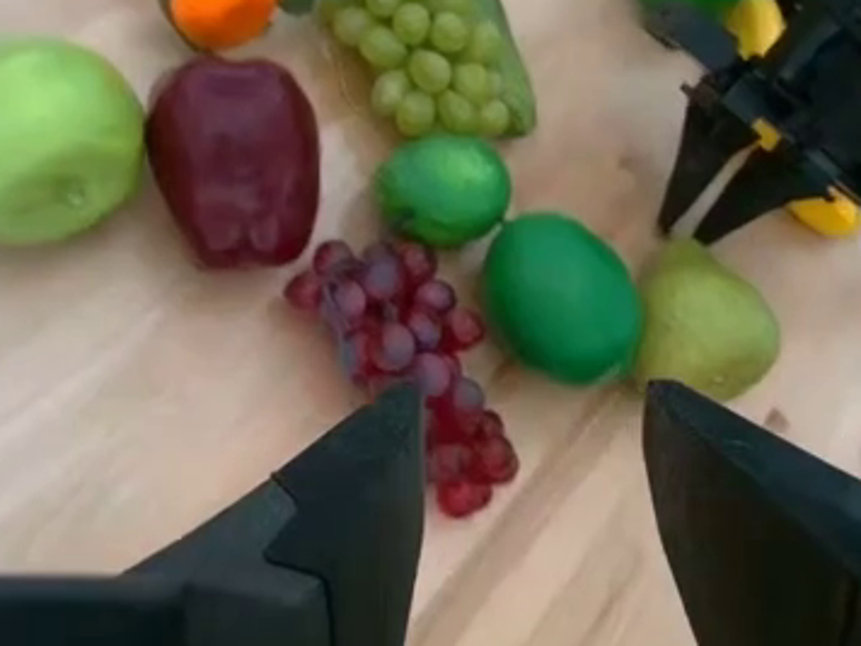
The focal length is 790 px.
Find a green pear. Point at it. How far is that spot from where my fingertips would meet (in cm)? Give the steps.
Where the fingertips would meet: at (531, 422), depth ≈ 11.0 cm
Green pear: at (712, 327), depth ≈ 36.2 cm
Forward = object depth − fingertip depth = 36.2 − 11.0 = 25.2 cm
Right of the fingertips ≈ 10.7 cm
Down from the fingertips ≈ 0.1 cm
Straight-line distance = √(forward² + right² + down²) = √(25.2² + 10.7² + 0.1²) = 27.4 cm
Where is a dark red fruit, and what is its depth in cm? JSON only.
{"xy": [460, 494], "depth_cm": 32.1}
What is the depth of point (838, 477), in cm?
7.4
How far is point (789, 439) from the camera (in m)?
0.460
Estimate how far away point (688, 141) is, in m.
0.425
